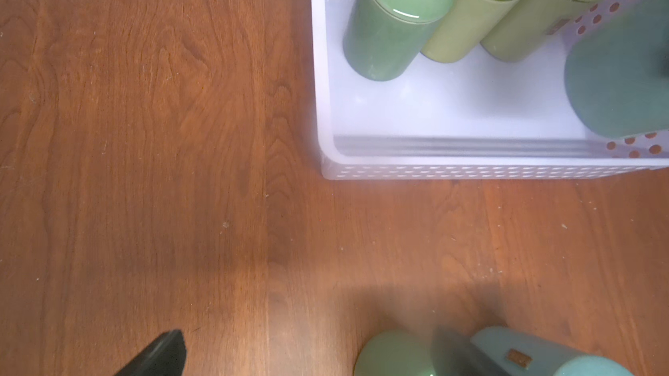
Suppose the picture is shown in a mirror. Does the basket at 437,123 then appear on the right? No
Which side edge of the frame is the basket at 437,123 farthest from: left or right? Left
